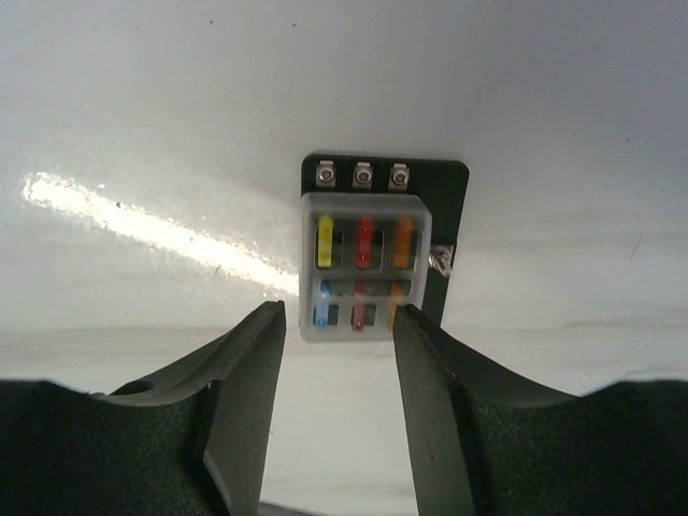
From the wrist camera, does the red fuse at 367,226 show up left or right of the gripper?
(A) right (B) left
A
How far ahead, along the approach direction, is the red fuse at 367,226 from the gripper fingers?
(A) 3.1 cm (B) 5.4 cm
A
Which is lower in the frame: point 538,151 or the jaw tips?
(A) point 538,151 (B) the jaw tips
B
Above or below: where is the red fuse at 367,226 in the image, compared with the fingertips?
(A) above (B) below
A
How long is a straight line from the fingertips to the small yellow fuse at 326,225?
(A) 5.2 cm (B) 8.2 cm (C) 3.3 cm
C
